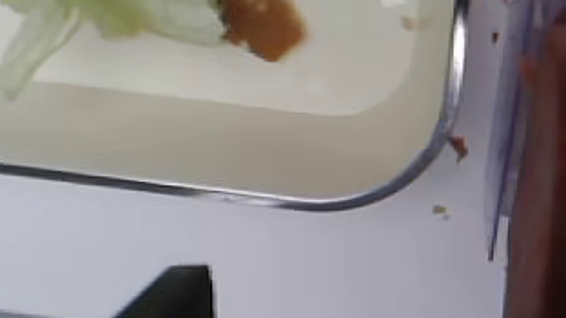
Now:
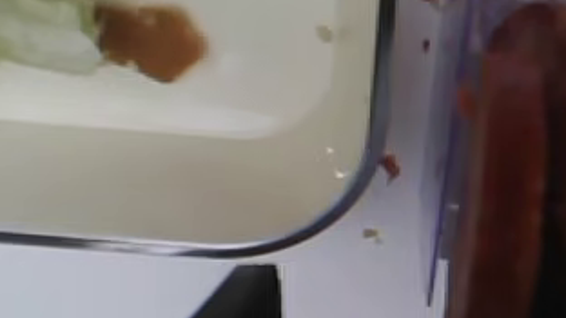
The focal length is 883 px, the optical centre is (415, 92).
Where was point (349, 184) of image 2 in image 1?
[426, 145]
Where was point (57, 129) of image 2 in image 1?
[175, 101]
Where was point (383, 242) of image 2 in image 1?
[450, 218]
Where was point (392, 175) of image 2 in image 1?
[461, 155]
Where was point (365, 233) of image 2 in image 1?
[435, 209]
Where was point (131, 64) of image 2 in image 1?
[243, 43]
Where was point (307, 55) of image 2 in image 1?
[391, 41]
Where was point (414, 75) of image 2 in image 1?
[483, 63]
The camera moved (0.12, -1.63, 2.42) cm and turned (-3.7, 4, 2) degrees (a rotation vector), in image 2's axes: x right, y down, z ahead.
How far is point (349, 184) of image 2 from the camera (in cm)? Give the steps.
Same point in image 1: (426, 145)
Lens distortion: small
Corrected for the turn = (426, 145) rotated by (3.7, -4, -2) degrees = (365, 89)
Shift in y = 89 - 184 = -95 px
Pixels from centre = 89 - 92 = -3 px
Depth = (focal length · move down - pixels from centre · move ahead) / shift = (883 · (-1.63) - (-3) · 2.42) / (-95) = (-1439.29 - (-7.26)) / (-95) = -1432.03 / (-95) = 15.1 cm
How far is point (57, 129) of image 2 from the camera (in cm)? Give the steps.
Same point in image 1: (175, 101)
Lens distortion: small
Corrected for the turn = (175, 101) rotated by (3.7, -4, -2) degrees = (107, 53)
Shift in y = 53 - 129 = -76 px
Pixels from centre = 53 - 92 = -39 px
Depth = (focal length · move down - pixels from centre · move ahead) / shift = (883 · (-1.63) - (-39) · 2.42) / (-76) = (-1439.29 - (-94.38)) / (-76) = -1344.91 / (-76) = 17.7 cm
